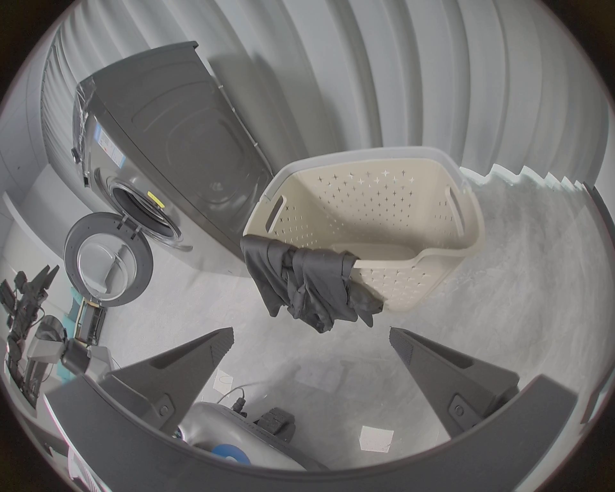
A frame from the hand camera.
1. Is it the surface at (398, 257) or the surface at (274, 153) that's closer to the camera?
Closer: the surface at (398, 257)
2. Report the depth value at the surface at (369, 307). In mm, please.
314 mm.
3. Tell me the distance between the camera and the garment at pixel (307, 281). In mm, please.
Its depth is about 264 mm.
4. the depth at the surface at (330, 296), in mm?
About 279 mm from the camera.
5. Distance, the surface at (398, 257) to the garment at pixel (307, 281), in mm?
Somewhere around 401 mm.
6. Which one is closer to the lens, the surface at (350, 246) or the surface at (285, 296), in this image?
The surface at (285, 296) is the nearer one.
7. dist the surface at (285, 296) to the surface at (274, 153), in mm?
Estimated: 662 mm.
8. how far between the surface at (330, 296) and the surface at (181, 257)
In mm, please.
It comes to 835 mm.
